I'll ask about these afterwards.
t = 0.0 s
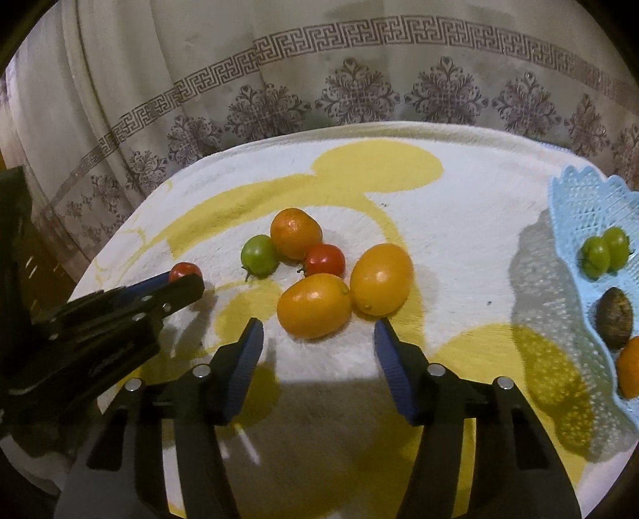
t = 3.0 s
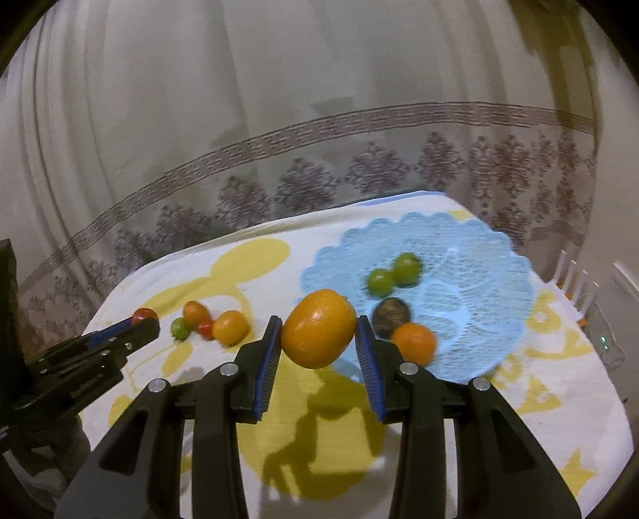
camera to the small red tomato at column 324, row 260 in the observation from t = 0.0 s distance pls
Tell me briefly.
Estimated at 153 mm.
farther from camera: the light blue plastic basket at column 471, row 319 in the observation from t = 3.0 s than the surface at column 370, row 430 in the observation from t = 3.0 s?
yep
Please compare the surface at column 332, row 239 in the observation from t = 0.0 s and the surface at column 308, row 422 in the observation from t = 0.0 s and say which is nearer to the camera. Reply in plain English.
The surface at column 308, row 422 in the observation from t = 0.0 s, it seems.
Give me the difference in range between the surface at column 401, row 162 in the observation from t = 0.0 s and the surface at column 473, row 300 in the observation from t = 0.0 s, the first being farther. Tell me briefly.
119 mm more distance.
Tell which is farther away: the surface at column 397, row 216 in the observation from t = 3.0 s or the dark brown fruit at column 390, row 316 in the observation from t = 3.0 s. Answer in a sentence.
The surface at column 397, row 216 in the observation from t = 3.0 s is deeper.
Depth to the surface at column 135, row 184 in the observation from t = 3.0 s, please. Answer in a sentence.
The depth is 459 mm.
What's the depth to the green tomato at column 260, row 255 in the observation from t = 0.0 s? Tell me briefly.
172 mm, roughly.
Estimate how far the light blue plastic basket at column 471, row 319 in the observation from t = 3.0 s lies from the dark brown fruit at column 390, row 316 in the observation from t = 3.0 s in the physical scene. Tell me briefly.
Close to 82 mm.
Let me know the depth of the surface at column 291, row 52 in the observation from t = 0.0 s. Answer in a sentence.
It's roughly 275 mm from the lens.
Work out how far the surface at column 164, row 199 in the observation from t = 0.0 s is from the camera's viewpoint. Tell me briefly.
Close to 332 mm.
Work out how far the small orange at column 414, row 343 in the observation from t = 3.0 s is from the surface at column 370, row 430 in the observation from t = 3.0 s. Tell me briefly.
Approximately 75 mm.
